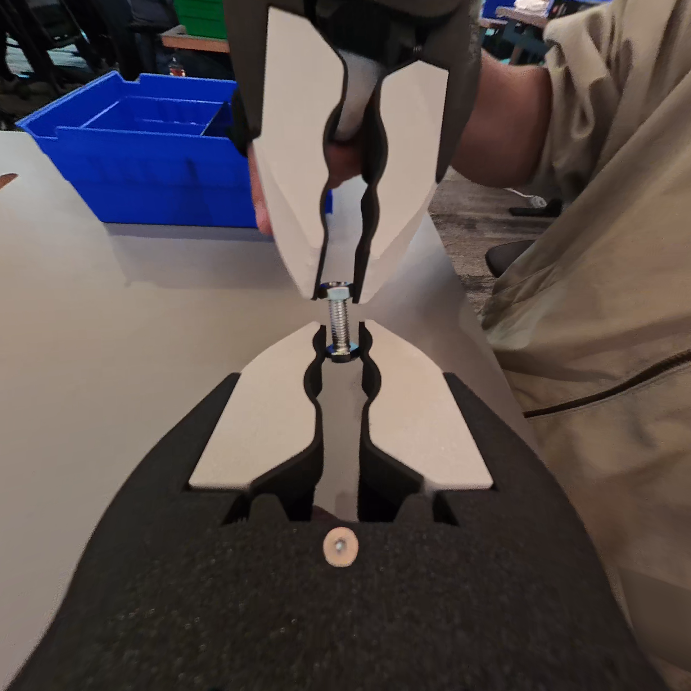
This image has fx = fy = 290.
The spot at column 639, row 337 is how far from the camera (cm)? 23.1 centimetres.
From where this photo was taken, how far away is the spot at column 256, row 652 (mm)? 39 millimetres.
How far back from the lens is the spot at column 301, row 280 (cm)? 11.0 centimetres.
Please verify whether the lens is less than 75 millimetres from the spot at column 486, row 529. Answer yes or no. Yes.
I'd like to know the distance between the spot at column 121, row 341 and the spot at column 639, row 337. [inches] 16.9 inches.
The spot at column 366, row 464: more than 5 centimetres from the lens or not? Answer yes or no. Yes.
